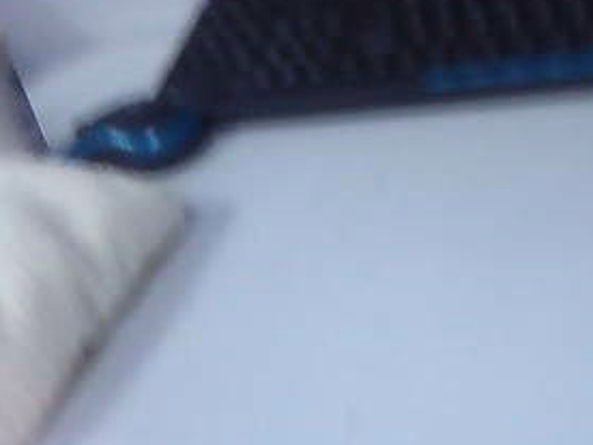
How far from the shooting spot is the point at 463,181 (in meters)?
0.447

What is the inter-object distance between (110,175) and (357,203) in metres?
0.124

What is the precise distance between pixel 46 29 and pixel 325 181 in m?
0.492

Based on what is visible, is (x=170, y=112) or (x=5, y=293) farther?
(x=170, y=112)

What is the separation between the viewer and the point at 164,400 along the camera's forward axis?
39.6 centimetres

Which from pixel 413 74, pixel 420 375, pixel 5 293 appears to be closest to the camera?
pixel 420 375

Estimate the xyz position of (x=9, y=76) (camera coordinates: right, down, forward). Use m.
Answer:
(-0.176, -0.090, 0.638)

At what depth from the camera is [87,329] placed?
445 millimetres

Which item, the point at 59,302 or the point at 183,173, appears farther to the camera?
the point at 183,173

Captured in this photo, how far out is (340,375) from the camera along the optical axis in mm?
365

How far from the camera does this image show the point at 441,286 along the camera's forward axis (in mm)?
385

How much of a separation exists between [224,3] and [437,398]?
411 mm

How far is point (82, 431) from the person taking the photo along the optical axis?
1.317ft

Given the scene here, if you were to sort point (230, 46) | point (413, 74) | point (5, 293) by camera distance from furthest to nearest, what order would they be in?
1. point (230, 46)
2. point (413, 74)
3. point (5, 293)

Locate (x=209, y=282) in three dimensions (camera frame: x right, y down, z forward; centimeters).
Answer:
(-4.0, 2.8, 45.9)

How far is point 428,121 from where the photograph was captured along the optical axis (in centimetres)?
51.2

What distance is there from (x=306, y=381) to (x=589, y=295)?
0.363ft

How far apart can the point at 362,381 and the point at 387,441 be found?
0.114 feet

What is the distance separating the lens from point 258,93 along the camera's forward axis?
587mm

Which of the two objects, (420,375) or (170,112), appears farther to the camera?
(170,112)

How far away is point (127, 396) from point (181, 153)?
0.210 metres

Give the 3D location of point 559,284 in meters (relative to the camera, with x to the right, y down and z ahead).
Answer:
(0.098, 0.023, 0.356)

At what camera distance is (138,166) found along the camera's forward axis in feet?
1.939
